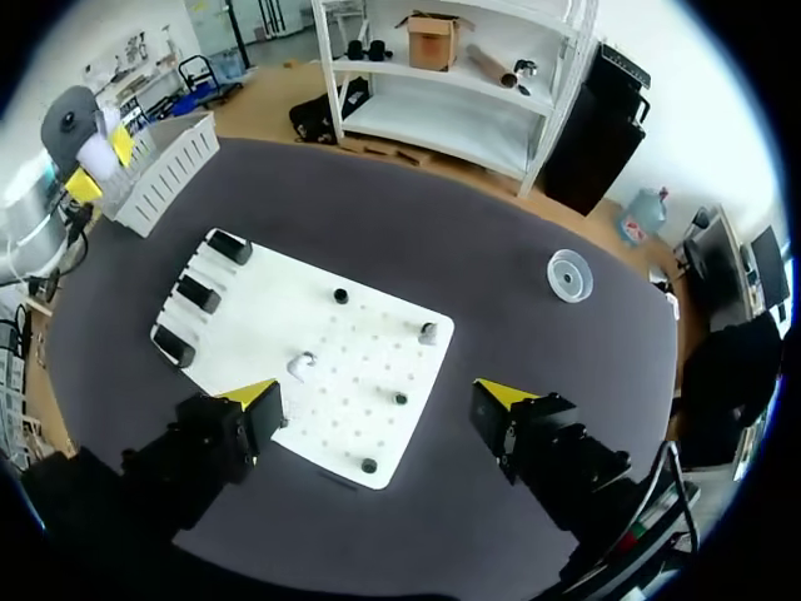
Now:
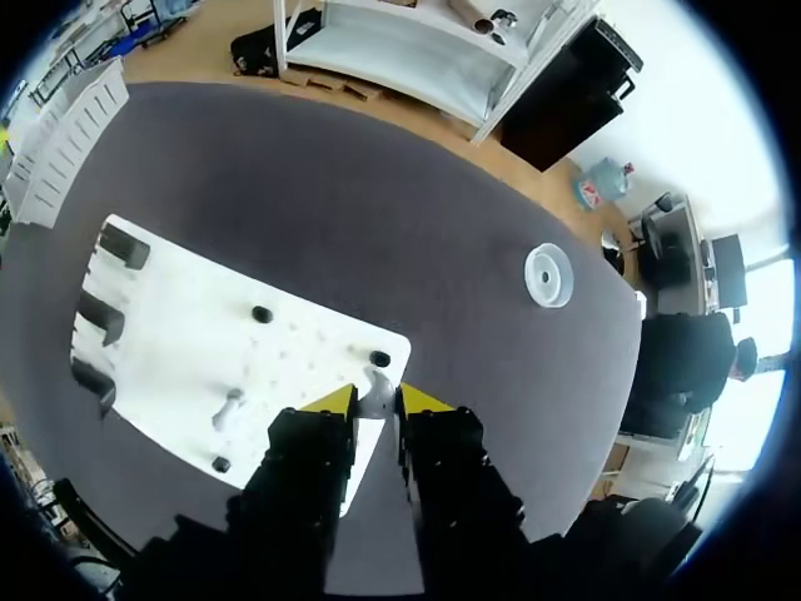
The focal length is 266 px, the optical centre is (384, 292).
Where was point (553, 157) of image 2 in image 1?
[594, 199]
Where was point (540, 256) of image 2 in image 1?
[561, 261]
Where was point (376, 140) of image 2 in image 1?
[422, 185]
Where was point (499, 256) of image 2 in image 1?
[524, 262]
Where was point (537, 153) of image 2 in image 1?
[580, 199]
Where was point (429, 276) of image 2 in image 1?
[467, 276]
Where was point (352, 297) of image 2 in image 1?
[408, 290]
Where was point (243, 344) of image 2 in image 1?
[323, 321]
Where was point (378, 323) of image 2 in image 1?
[429, 307]
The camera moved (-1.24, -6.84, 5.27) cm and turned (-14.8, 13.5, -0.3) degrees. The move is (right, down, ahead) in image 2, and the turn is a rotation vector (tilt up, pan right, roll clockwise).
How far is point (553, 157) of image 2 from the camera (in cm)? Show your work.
Same point in image 1: (594, 199)
Lens distortion: too large to triangulate
Depth ≈ 111.8 cm
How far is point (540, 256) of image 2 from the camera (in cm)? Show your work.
Same point in image 1: (561, 261)
Lens distortion: too large to triangulate
Depth ≈ 22.2 cm
